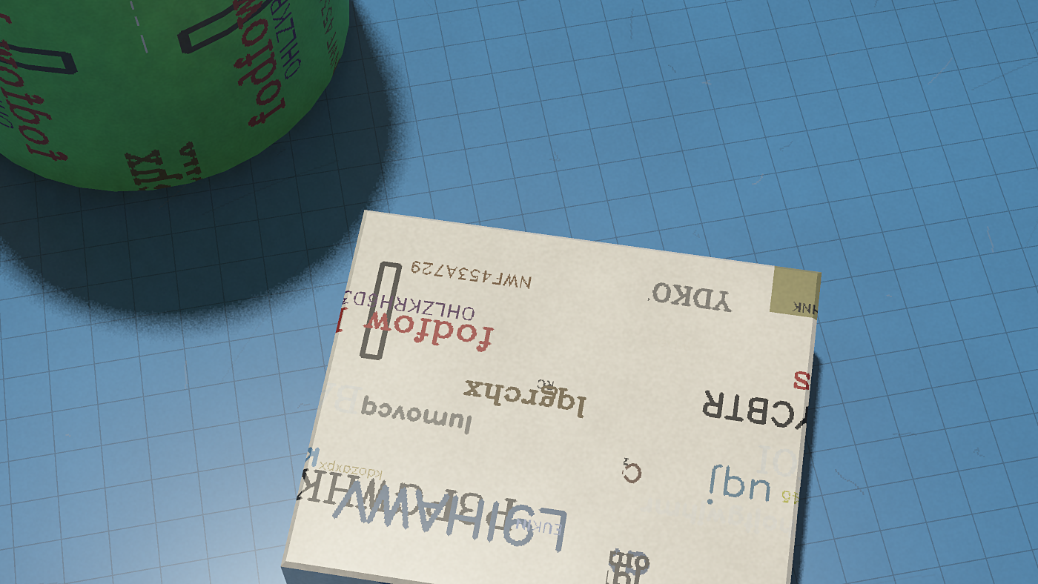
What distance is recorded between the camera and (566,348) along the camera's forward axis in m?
0.328

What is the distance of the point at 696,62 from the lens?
1.274ft

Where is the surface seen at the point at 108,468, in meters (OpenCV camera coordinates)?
(-0.076, 0.033, 0.347)

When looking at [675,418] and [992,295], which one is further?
[992,295]

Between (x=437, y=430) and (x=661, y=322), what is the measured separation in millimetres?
44

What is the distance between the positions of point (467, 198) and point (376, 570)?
0.301ft

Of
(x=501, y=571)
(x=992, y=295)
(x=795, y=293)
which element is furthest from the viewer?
(x=992, y=295)

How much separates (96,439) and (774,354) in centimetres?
12.6

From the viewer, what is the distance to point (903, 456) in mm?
347

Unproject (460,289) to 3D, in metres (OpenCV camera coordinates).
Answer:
(-0.010, 0.000, 0.334)

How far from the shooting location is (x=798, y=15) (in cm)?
39.4

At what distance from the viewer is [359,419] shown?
0.322m

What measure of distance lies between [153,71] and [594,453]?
0.104 m

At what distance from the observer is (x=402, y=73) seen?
15.27 inches

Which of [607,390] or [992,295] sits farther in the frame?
[992,295]

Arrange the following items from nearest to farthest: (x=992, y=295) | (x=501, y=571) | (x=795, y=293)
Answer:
(x=501, y=571), (x=795, y=293), (x=992, y=295)

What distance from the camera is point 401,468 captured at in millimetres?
318

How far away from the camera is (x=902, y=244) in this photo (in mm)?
368

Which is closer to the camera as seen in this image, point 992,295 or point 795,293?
point 795,293

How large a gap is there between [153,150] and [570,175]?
8.2cm

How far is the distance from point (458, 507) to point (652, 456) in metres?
0.034

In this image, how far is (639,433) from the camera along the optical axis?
32.0 centimetres

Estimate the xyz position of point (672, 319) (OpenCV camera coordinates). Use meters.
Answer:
(0.027, 0.005, 0.331)
